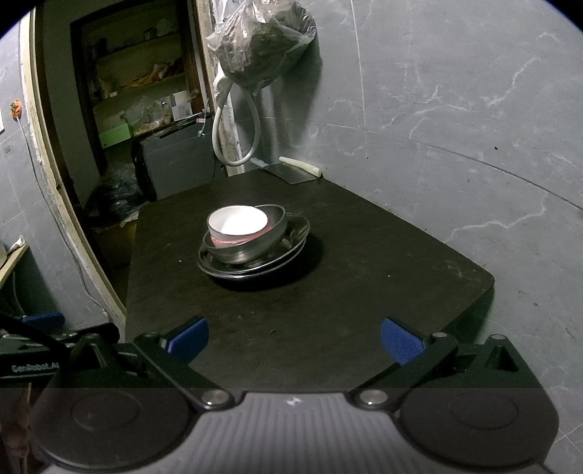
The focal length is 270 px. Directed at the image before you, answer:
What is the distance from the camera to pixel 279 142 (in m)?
0.881

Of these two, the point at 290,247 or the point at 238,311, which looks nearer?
the point at 238,311

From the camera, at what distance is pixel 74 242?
83.6cm

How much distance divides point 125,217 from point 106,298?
0.851 metres

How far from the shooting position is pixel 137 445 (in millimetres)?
34

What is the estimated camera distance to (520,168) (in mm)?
231

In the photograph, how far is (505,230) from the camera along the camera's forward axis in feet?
0.927

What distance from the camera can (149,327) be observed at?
1.045ft

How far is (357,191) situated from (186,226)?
0.384 m

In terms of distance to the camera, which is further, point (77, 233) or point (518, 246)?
point (77, 233)

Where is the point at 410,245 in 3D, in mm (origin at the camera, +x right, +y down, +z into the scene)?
(183, -9, 404)

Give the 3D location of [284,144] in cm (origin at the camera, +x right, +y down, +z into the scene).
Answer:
(-3.7, -35.1, 84.8)

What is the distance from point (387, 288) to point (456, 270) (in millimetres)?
113

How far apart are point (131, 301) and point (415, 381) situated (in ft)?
1.389

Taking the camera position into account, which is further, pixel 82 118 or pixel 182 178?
pixel 82 118

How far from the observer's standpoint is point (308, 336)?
0.288 metres

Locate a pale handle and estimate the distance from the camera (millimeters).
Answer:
(308, 167), 719 millimeters

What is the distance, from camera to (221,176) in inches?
54.73
